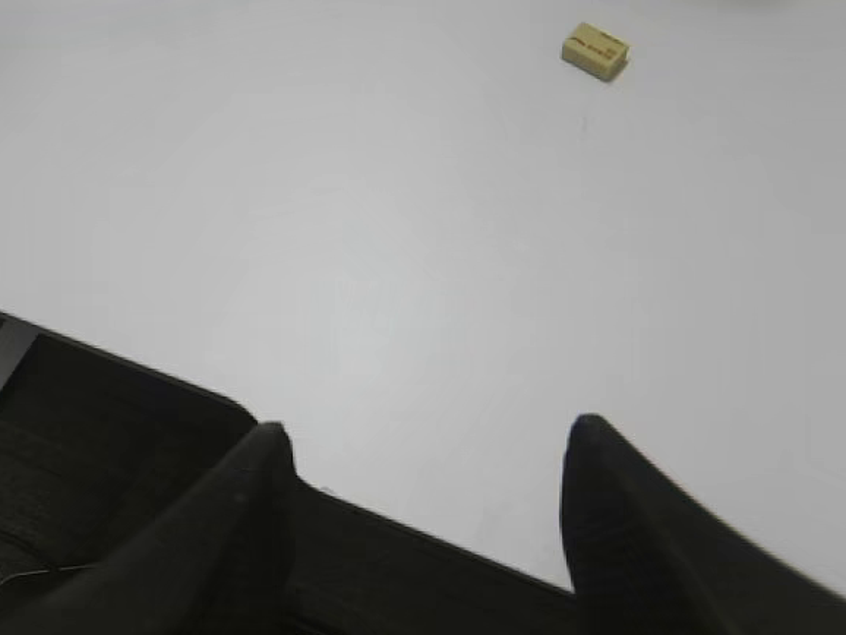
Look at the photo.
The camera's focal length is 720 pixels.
<question>Determine the length of the yellow eraser block. A rough figure will do. Write numbers in words.</question>
<answer>three centimetres</answer>
<question>how wide would u say the yellow eraser block is
A rough figure will do. Write numbers in words.</question>
<answer>two centimetres</answer>
